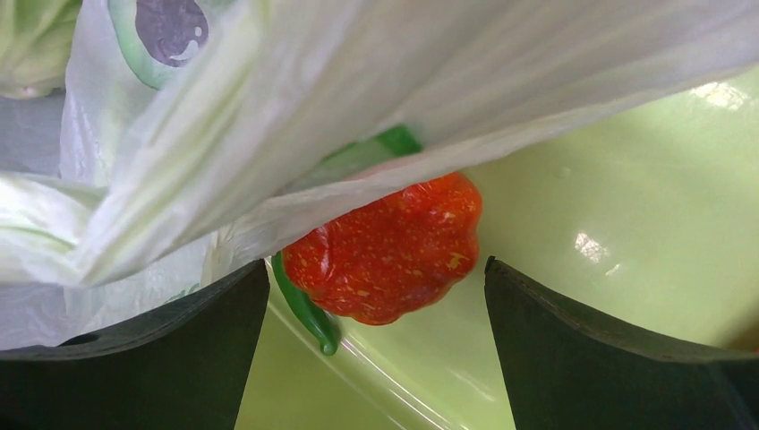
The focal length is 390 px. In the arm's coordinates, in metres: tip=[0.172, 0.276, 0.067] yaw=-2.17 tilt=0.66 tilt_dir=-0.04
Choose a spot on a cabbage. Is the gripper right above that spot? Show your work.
Cabbage: pixel (38, 22)
Spot straight below the gripper: (375, 268)
Gap right in the picture ≈ -0.159 m
Gap up in the picture ≈ 0.095 m
Picture right, in the arm's axes = (cos(yaw), sin(yaw)) = (cos(-2.17), sin(-2.17)) = (-0.564, -0.826)
Picture up, in the arm's axes = (-sin(yaw), cos(yaw)) = (0.826, -0.564)
Move = gap right · picture right + gap up · picture up = -0.159 · (-0.564, -0.826) + 0.095 · (0.826, -0.564) = (0.168, 0.078) m
Goal = tip + move = (0.172, 0.276) + (0.168, 0.078) = (0.340, 0.354) m
Distance to move = √(0.168² + 0.078²) = 0.185 m
Lined up (within 0.02 m)? 0.185 ≥ 0.02, so no
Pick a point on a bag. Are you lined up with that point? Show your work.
Bag: pixel (217, 165)
Spot straight below the gripper: (375, 268)
Gap right in the picture ≈ -0.023 m
Gap up in the picture ≈ 0.047 m
Picture right, in the arm's axes = (cos(yaw), sin(yaw)) = (cos(-2.17), sin(-2.17)) = (-0.564, -0.826)
Picture up, in the arm's axes = (-sin(yaw), cos(yaw)) = (0.826, -0.564)
Move = gap right · picture right + gap up · picture up = -0.023 · (-0.564, -0.826) + 0.047 · (0.826, -0.564) = (0.052, -0.008) m
Goal = tip + move = (0.172, 0.276) + (0.052, -0.008) = (0.224, 0.268) m
Distance to move = √(0.052² + (-0.008)²) = 0.053 m
Lined up (within 0.02 m)? 0.053 ≥ 0.02, so no
